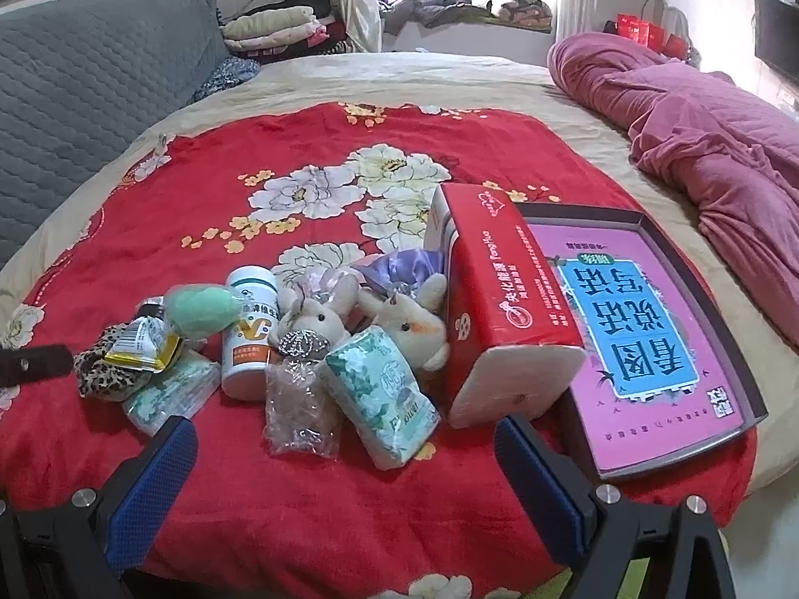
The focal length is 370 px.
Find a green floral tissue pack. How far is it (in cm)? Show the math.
Location: (369, 378)
Edges: (345, 343), (416, 452)
Size in the image = √((416 - 345)² + (452 - 343)²) = 130 px
Physical size ≈ 7.4 cm
Distance from the camera = focal length · physical size / size in the image = 370 · 7.4 / 130 = 21.1 cm
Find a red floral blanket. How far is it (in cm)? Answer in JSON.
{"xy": [333, 185], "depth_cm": 47.6}
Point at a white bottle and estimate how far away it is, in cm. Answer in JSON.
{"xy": [248, 349], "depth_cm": 24.8}
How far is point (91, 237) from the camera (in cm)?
47.0
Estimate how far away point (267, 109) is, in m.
0.826
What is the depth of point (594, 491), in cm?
6.7
